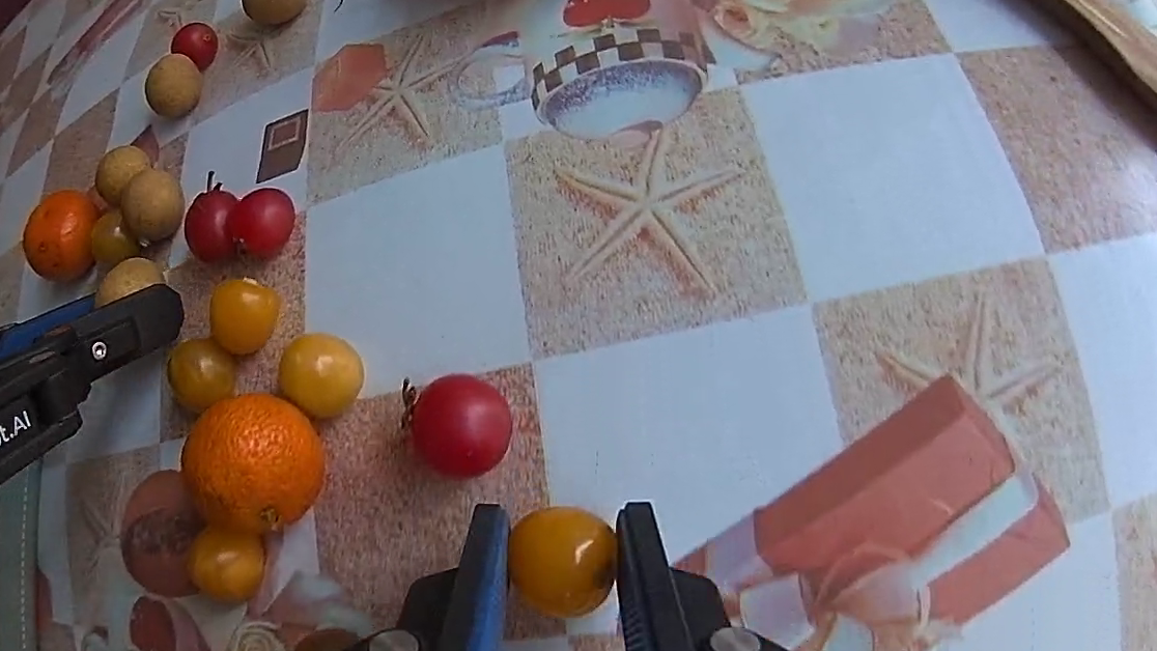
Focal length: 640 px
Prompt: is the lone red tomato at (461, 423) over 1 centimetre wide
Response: Yes.

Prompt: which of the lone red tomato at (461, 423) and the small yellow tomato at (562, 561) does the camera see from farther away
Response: lone red tomato

